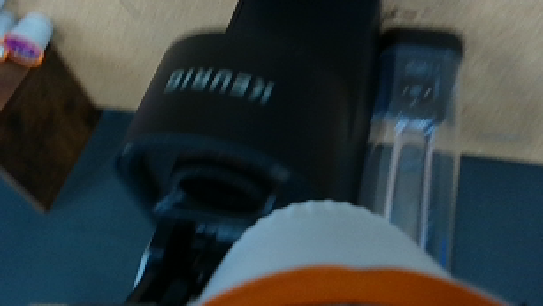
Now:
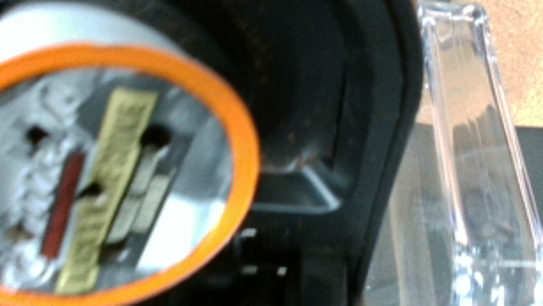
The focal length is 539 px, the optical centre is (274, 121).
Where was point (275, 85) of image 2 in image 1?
[282, 197]
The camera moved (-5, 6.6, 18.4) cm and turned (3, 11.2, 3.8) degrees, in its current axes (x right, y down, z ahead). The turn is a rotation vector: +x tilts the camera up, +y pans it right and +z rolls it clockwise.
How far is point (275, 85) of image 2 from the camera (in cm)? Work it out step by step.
Match in image 1: (282, 197)
Lens distortion: small
Without the rotation = (282, 197) rotated by (-3, -11.2, -3.8) degrees = (181, 230)
Shift in y = 230 - 85 = 145 px
Pixels from centre = 230 - 121 = 109 px
Depth = (focal length · move down - pixels from centre · move ahead) / shift = (539 · 6.6 - 109 · 18.4) / 145 = (3557.4 - 2005.6) / 145 = 1551.8 / 145 = 10.7 cm
